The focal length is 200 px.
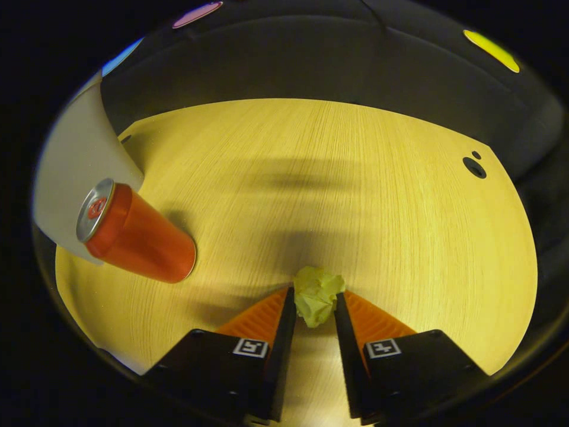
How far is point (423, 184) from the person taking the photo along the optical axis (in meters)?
0.180

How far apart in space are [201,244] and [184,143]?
0.209 meters

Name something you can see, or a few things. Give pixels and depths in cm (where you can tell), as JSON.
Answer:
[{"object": "pop can", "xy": [134, 233]}, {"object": "counter", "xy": [376, 196], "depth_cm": 17.7}, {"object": "crumpled paper", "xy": [315, 302], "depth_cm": 11.0}]

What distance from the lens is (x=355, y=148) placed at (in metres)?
0.217

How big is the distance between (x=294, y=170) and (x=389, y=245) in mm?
132

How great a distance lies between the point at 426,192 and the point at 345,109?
0.219 metres

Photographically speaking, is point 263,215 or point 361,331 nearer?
point 361,331

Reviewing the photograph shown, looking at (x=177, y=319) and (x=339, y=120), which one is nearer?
(x=177, y=319)

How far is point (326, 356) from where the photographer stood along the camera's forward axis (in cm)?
10.4

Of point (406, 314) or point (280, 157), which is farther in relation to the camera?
point (280, 157)

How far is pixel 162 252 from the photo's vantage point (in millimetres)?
112

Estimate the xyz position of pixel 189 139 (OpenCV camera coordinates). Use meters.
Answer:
(-0.166, -0.143, 0.270)

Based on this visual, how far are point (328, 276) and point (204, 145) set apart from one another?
0.846 feet

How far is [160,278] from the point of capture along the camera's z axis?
121mm

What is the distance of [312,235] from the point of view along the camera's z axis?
162 millimetres

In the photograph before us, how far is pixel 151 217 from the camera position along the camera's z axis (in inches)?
4.05

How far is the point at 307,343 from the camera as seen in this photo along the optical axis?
0.369 feet

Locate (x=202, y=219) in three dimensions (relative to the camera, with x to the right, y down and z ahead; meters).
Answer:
(-0.085, 0.007, 0.182)
